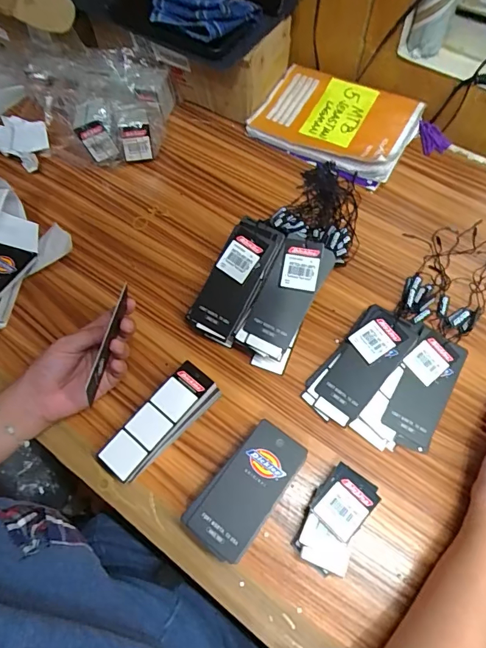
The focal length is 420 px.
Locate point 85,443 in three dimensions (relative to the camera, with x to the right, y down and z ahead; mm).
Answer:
(-155, 117, 414)

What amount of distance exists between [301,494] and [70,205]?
1.469ft

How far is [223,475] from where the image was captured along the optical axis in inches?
14.12

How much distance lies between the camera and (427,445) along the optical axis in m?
0.400

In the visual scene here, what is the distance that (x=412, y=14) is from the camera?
510 mm

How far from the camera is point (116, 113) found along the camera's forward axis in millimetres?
515

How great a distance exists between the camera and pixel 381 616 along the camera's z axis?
0.344 m

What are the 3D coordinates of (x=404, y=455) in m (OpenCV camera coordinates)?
(0.152, 0.124, 0.396)

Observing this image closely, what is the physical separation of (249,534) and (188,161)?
46.6 cm

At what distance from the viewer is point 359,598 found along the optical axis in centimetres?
35.1

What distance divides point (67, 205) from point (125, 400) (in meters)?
0.281

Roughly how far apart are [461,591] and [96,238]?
50.6cm

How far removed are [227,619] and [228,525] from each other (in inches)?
5.34

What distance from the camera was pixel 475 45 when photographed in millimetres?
542

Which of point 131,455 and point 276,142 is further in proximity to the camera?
point 276,142

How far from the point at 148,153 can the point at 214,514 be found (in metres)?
0.450

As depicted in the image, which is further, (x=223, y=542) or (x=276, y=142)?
(x=276, y=142)

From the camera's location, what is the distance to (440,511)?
0.376 meters

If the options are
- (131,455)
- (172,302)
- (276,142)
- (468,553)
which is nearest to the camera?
(468,553)

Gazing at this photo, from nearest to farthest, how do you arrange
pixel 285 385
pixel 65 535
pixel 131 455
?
pixel 65 535 → pixel 131 455 → pixel 285 385

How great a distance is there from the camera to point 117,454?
38.0 cm

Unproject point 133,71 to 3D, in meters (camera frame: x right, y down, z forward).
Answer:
(-0.144, -0.332, 0.553)
